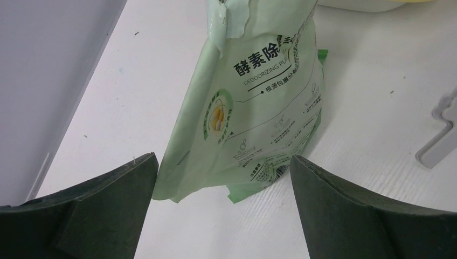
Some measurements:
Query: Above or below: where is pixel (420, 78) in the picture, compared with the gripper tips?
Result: above
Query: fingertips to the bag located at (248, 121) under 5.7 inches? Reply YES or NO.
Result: YES
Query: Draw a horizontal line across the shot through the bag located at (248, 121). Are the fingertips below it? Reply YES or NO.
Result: YES
